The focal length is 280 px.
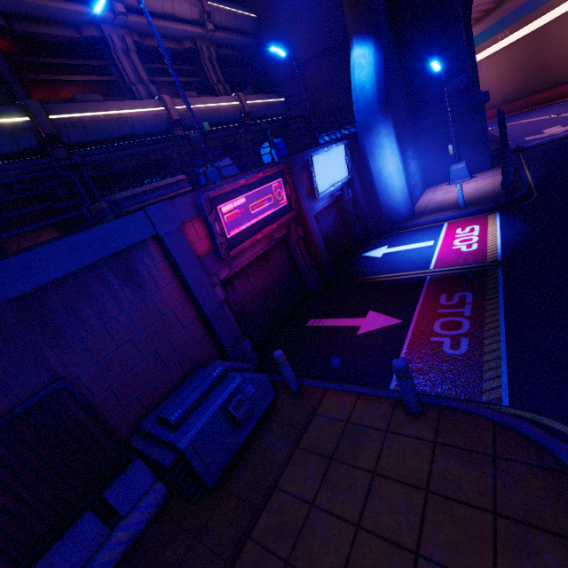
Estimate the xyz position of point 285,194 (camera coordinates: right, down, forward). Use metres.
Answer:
(0.04, -2.80, 8.93)

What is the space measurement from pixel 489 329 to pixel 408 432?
3.08m

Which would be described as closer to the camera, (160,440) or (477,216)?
(160,440)

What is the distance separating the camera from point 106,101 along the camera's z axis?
34.2ft

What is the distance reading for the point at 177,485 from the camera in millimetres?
4547

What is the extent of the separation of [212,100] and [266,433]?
49.4 ft

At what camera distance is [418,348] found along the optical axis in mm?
6223

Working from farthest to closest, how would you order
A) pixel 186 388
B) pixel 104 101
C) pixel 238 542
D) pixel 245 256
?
pixel 104 101
pixel 245 256
pixel 186 388
pixel 238 542

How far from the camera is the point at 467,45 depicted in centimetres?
1636

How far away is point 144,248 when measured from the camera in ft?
19.0

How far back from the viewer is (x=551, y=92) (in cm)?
3148

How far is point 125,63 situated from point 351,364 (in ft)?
47.6

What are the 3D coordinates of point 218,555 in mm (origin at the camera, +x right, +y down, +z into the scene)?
(-903, 3753, 3932)

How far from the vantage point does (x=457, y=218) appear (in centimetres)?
1206

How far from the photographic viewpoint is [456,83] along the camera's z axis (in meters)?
15.5

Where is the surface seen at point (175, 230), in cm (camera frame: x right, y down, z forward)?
(-232, -114, 605)

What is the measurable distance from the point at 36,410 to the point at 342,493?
470cm

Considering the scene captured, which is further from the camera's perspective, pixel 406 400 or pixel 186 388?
pixel 186 388

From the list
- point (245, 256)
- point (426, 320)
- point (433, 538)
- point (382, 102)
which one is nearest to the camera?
point (433, 538)

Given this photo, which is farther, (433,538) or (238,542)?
(238,542)

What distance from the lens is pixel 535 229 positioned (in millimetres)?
8773

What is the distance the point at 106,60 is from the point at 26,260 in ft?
39.2

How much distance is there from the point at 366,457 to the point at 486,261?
6909mm
